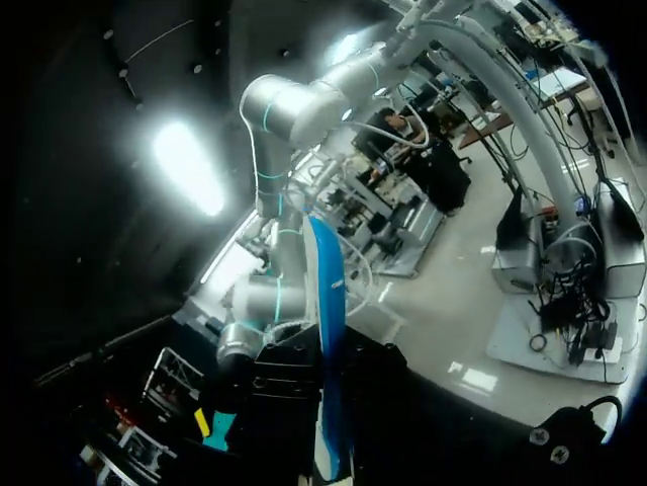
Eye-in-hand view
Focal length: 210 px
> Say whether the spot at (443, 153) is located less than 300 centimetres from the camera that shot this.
Yep.
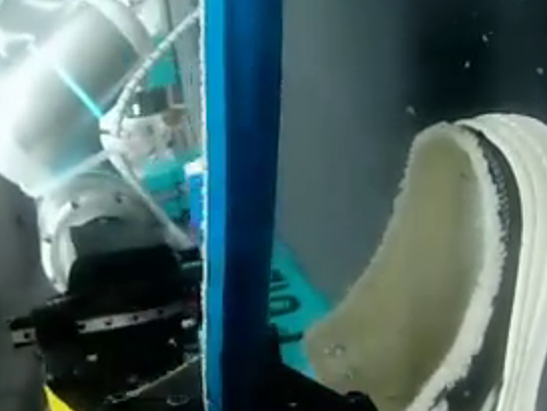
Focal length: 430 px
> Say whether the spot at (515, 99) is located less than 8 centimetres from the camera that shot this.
Nope.
